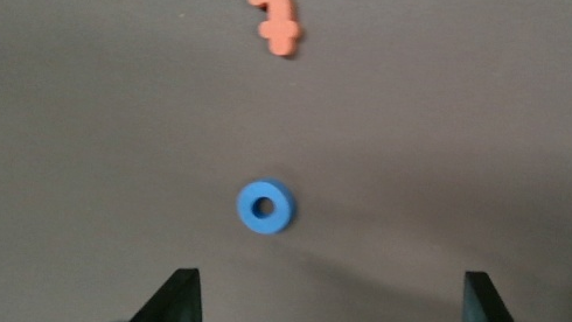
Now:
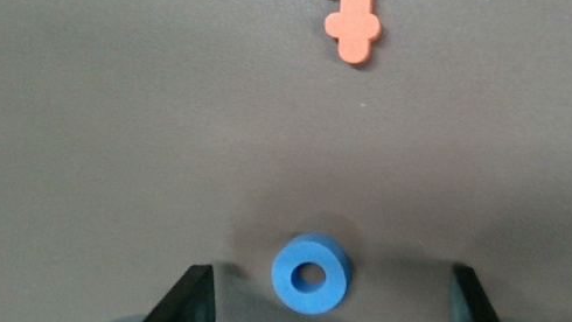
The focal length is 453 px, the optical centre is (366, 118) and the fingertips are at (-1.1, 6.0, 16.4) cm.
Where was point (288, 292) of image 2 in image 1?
[249, 217]
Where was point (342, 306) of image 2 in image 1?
[290, 227]
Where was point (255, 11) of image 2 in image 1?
[212, 22]
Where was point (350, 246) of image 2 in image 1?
[294, 186]
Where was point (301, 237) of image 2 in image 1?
[257, 180]
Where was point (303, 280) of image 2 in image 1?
[259, 209]
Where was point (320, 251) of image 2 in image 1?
[271, 190]
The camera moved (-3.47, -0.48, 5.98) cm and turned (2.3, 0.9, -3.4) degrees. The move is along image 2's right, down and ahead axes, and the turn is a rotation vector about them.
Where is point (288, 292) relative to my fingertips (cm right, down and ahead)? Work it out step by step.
Same point in image 1: (249, 217)
Lens distortion: small
Corrected for the turn = (249, 217) rotated by (-2.3, -0.9, 3.4) degrees = (234, 229)
Parallax in y = 229 - 292 = -63 px
Pixels from centre = 229 - 118 = 111 px
Depth = (focal length · move down - pixels from centre · move ahead) / parallax = (453 · (-0.48) - 111 · 5.98) / (-63) = (-217.44 - 663.78) / (-63) = -881.22 / (-63) = 14.0 cm
Right of the camera = (x - centre x) · depth / focal length = (288 - 366) · 14.0 / 453 = -2.4 cm
Down from the camera = (y - centre y) · depth / focal length = (292 - 118) · 14.0 / 453 = 5.4 cm
Offset = (right, down, depth) - fingertips = (-2.4, 5.4, 14.0) - (-1.1, 6.0, 16.4) = (-1.3, -0.6, -2.4) cm
Is that point where the fingertips would close? yes
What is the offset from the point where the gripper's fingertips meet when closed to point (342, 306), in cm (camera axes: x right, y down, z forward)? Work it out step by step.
Same point in image 1: (290, 227)
Lens distortion: small
Corrected for the turn = (290, 227) rotated by (-2.3, -0.9, 3.4) degrees = (275, 242)
Parallax in x = 275 - 342 = -67 px
Pixels from centre = 275 - 366 = -91 px
Depth = (focal length · move right - pixels from centre · move ahead) / parallax = (453 · (-3.47) - (-91) · 5.98) / (-67) = (-1571.91 - (-544.18)) / (-67) = -1027.73 / (-67) = 15.3 cm
Right of the camera = (x - centre x) · depth / focal length = (342 - 366) · 15.3 / 453 = -0.8 cm
Down from the camera = (y - centre y) · depth / focal length = (306 - 118) · 15.3 / 453 = 6.3 cm
Offset = (right, down, depth) - fingertips = (-0.8, 6.3, 15.3) - (-1.1, 6.0, 16.4) = (0.3, 0.3, -1.1) cm
Is that point where the fingertips would close? yes
